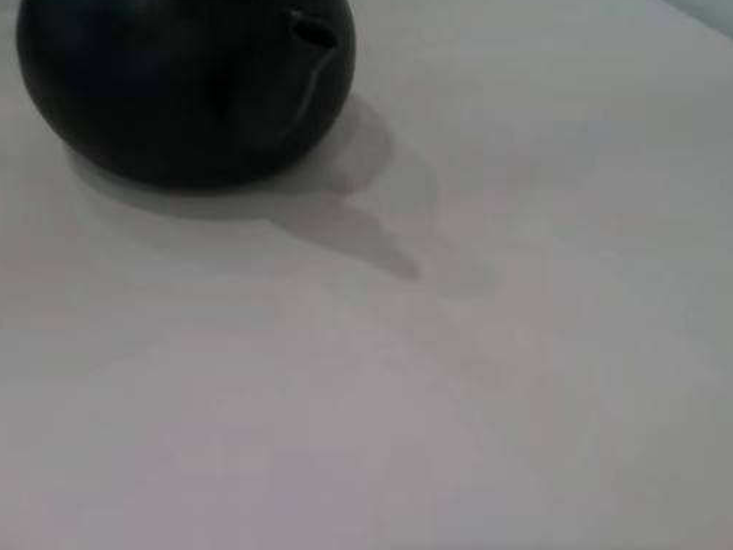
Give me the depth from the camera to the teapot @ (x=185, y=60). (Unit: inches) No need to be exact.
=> 12 inches
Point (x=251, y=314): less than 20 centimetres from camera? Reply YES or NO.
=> NO
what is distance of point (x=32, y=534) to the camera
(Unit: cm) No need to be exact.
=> 22 centimetres
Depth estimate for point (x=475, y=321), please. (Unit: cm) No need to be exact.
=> 29 centimetres
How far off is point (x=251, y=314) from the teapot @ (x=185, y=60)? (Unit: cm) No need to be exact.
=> 9 centimetres
